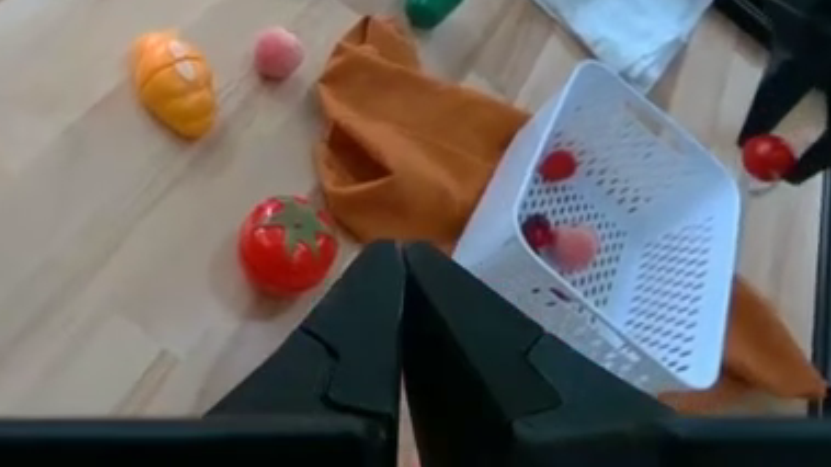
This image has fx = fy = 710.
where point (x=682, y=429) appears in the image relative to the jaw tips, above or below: below
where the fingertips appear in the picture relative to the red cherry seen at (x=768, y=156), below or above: below
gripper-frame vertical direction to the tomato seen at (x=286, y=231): down
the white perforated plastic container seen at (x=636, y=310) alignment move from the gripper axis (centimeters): 18.9 right and 21.3 down
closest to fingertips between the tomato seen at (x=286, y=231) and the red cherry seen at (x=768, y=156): tomato
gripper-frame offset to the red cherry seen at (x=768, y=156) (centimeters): 20.2 right, 6.8 down and 23.8 forward
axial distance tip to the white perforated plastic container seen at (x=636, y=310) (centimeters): 32.6
